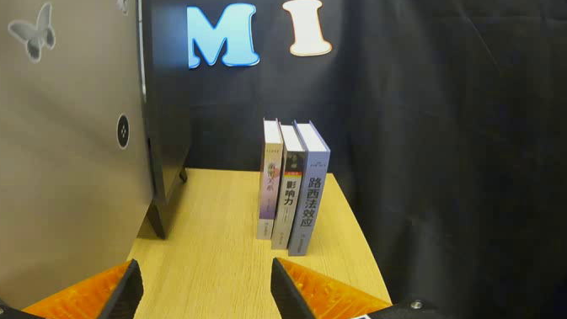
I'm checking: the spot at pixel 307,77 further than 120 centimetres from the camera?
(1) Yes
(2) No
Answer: 2
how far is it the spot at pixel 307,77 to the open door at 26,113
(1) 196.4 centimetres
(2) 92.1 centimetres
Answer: 2
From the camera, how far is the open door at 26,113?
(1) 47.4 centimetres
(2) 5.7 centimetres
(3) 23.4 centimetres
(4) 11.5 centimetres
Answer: 4
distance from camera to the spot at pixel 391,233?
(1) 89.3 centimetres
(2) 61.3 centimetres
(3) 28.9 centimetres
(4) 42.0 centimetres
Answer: 1
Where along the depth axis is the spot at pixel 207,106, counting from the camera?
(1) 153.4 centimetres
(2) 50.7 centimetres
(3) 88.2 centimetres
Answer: 3
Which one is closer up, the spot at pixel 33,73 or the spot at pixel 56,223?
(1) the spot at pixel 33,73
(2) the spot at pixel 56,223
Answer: 1
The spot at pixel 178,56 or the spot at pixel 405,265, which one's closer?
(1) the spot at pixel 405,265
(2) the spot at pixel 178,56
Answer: 2
